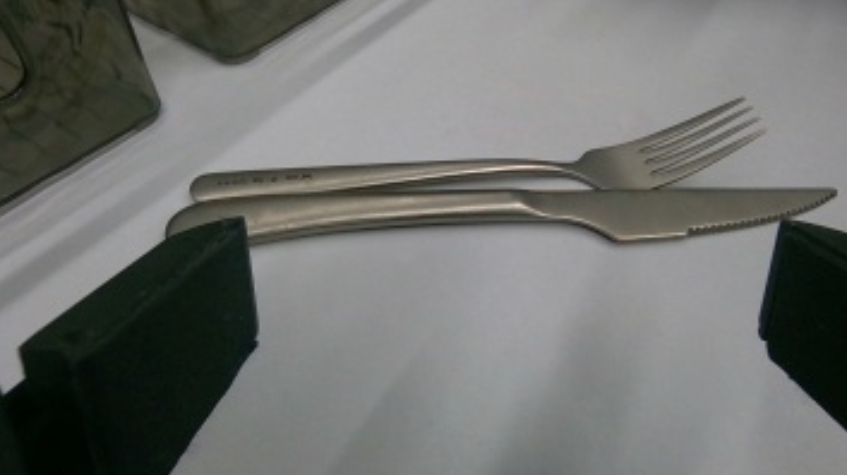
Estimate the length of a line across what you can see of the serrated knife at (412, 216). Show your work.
Physical size ≈ 21.1 cm
Endpoints: (173, 218), (795, 214)
Size in the image = √((795 - 173)² + (218 - 214)²) = 622 px
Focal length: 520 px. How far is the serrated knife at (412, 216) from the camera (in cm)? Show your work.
Depth = focal length · physical size / size in the image = 520 · 21.1 / 622 = 17.6 cm
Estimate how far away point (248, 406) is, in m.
0.13
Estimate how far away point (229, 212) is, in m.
0.16
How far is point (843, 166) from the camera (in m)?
0.21
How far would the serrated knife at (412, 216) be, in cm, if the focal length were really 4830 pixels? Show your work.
Depth = focal length · physical size / size in the image = 4830 · 21.1 / 622 = 163.8 cm
